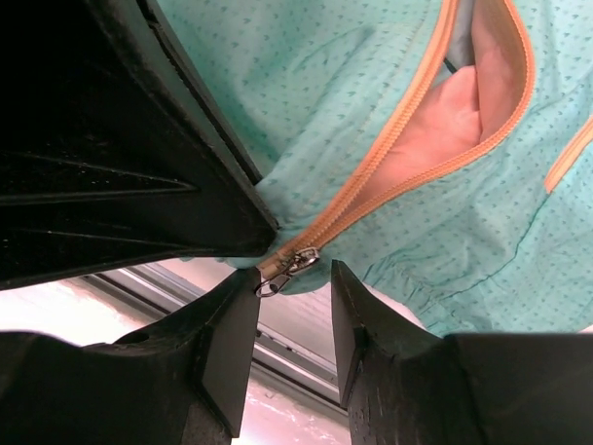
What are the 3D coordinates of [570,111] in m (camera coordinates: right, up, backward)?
(0.141, 0.057, -0.190)

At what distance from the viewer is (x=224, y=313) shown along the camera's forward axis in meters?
0.10

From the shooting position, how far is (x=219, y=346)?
0.09 m

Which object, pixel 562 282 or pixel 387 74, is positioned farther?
pixel 562 282

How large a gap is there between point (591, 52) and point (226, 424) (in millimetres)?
232

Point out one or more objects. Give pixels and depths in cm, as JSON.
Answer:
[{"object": "zipper", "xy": [326, 216], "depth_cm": 13.1}]

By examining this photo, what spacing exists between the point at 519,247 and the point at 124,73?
20.2 centimetres

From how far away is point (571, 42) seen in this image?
0.19 m

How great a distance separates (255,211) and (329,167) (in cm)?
3.1

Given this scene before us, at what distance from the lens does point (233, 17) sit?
144 millimetres

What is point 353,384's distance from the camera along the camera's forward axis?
0.09 metres

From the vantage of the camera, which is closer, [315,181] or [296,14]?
[315,181]

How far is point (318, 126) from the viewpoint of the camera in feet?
0.42

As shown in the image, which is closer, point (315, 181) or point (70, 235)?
point (70, 235)

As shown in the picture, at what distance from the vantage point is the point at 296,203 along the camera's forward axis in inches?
5.01

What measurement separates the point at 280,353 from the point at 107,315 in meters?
0.10

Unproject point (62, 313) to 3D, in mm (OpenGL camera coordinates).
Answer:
(-127, -49, -211)

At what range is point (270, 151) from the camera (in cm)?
15.7
